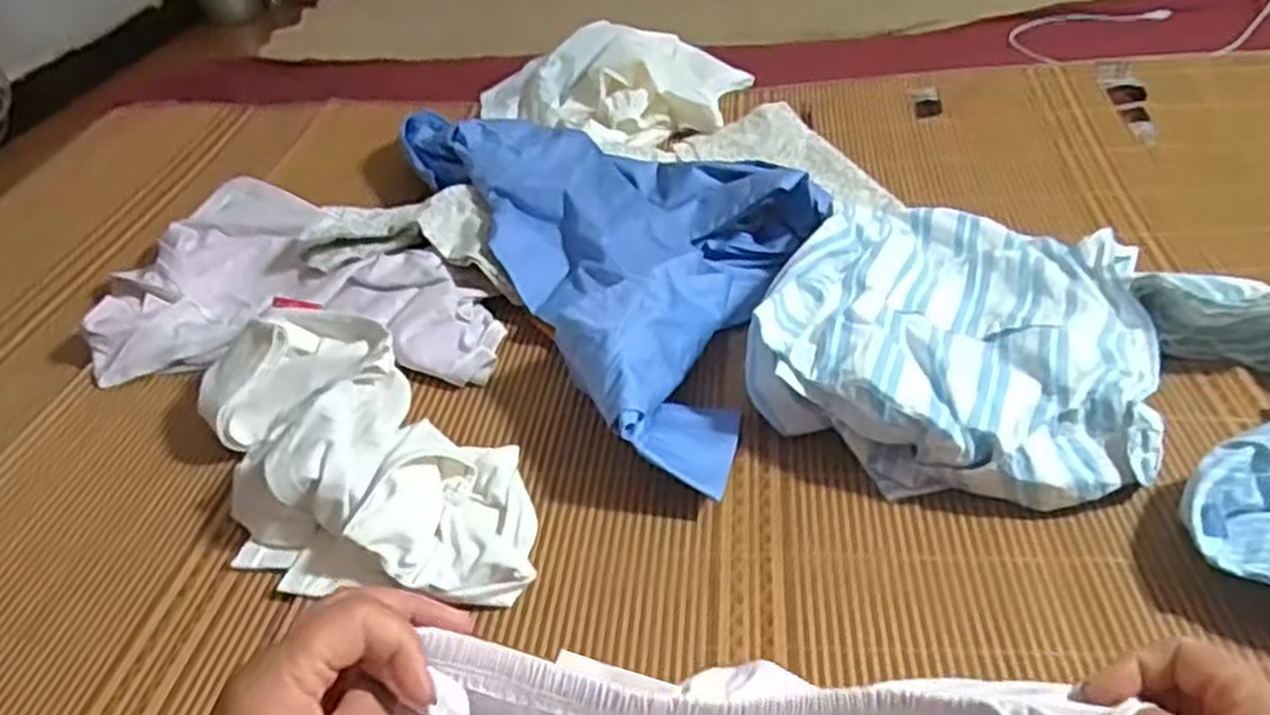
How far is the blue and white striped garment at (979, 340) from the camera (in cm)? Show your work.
Edges: (744, 356), (1162, 356)
Physical size ~ 32.1 cm
Apparent size = 1162 - 744 = 418 px
Focal length ~ 880 px
Distance from the camera = focal length * physical size / apparent size = 880 * 32.1 / 418 = 67.6 cm
